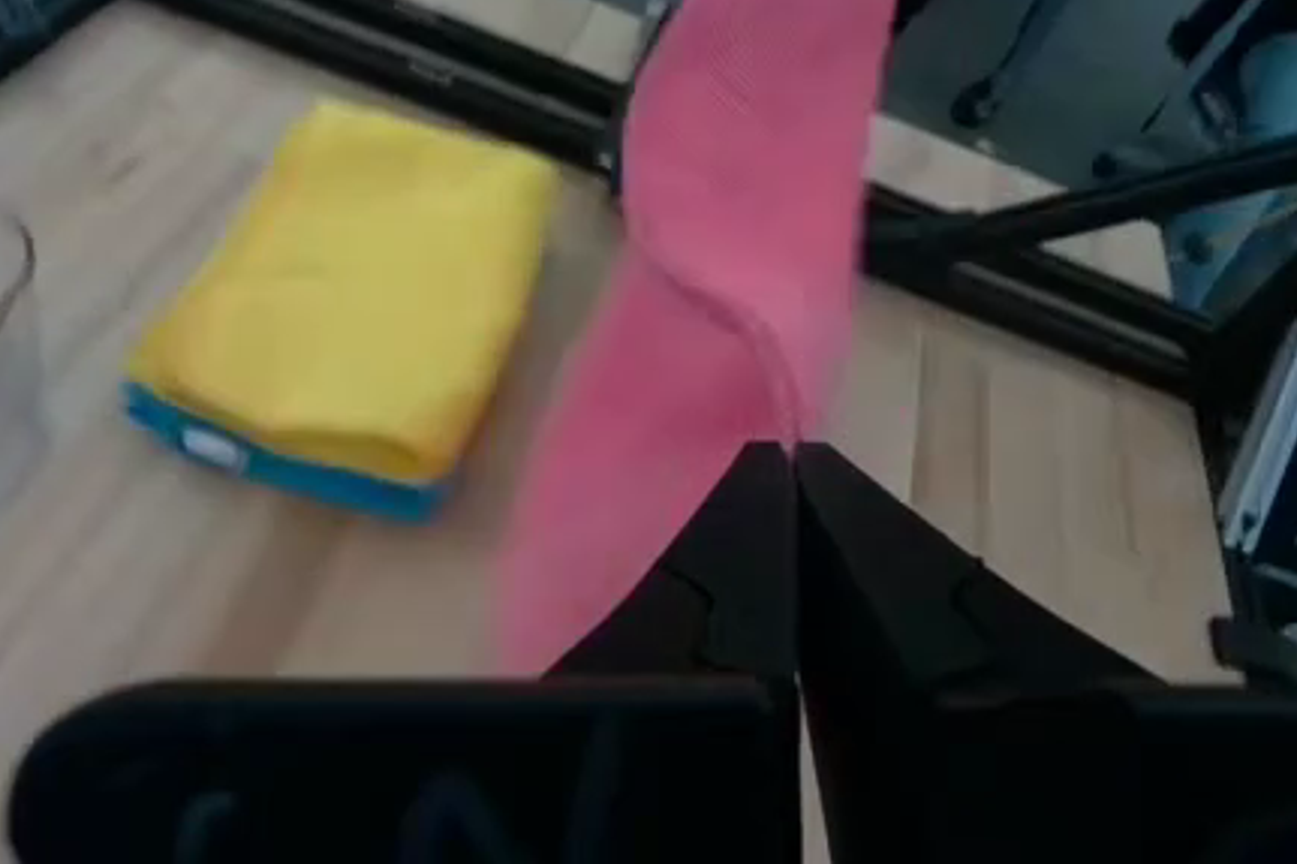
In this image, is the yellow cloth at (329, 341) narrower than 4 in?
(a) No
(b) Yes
a
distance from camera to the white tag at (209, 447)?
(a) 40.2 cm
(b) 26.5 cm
a
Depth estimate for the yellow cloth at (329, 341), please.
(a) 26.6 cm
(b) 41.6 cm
b
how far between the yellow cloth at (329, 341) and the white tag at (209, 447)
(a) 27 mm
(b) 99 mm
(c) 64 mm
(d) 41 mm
c
